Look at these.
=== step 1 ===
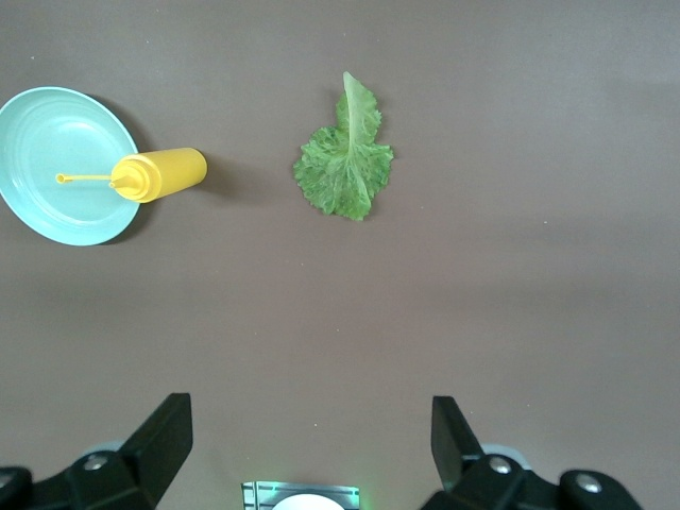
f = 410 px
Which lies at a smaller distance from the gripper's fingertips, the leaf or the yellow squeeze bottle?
the yellow squeeze bottle
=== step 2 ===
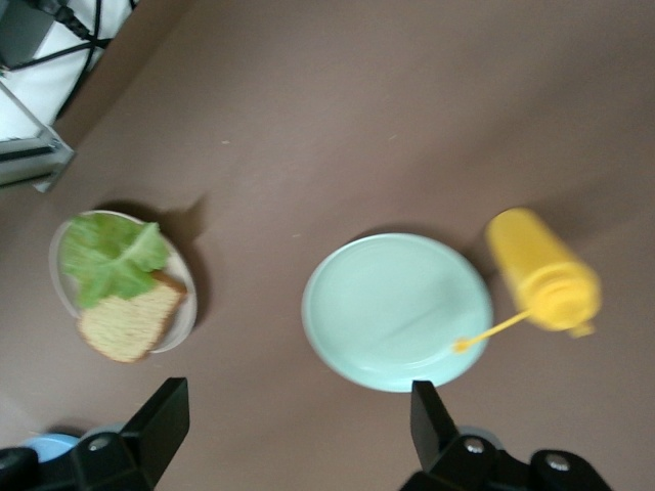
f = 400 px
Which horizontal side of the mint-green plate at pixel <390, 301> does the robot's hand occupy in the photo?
left
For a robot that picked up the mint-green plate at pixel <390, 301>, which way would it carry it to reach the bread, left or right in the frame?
left
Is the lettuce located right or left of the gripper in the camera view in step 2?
left
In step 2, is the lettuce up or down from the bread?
up
